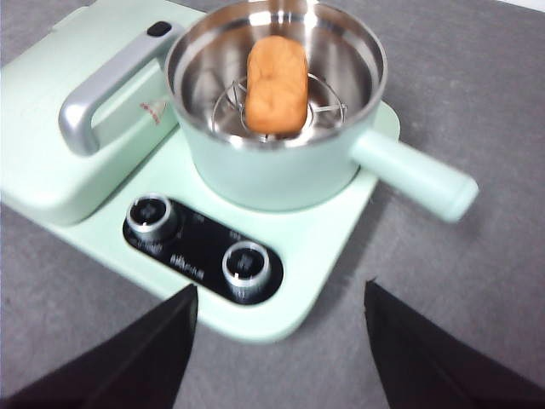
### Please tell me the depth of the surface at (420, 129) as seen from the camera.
42.9 centimeters

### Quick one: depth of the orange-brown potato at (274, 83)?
27.0 centimeters

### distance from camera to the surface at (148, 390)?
8.8 centimeters

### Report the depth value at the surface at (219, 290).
27.4 centimeters

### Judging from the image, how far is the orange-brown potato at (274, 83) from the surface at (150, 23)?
19.8 centimeters

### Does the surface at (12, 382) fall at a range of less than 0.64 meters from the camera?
Yes

